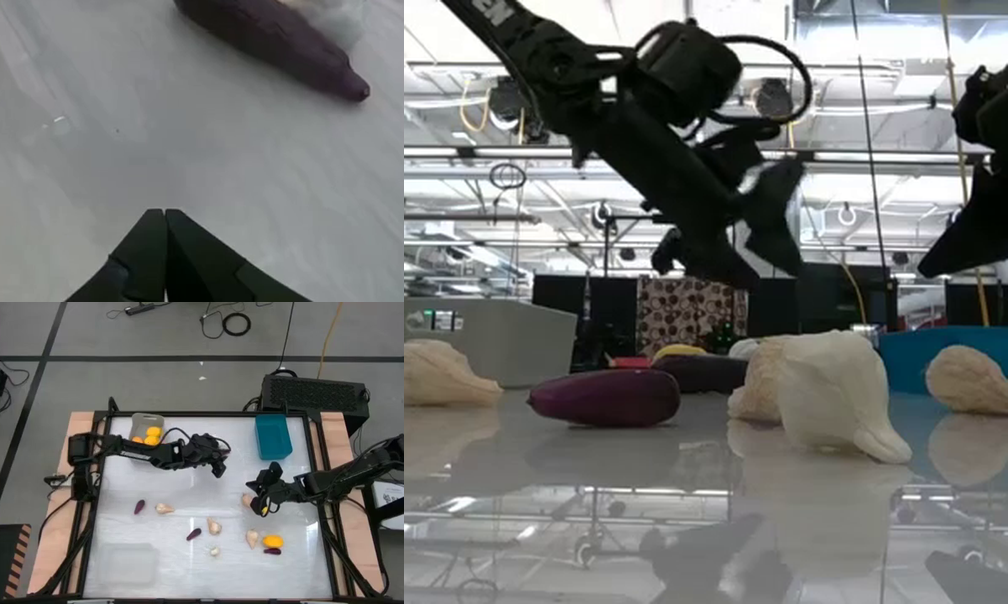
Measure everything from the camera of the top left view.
Camera distance of the large eggplant at (x=262, y=24) in centimeters?
~26.7 centimeters
Estimate the camera's range to pixel (x=68, y=28). Measure in centimeters.
~29.5 centimeters
What's the camera's distance to pixel (x=102, y=142) in centimeters?
~23.4 centimeters
In this picture, how far from the camera is pixel (x=343, y=181) in centimeters?
~23.4 centimeters
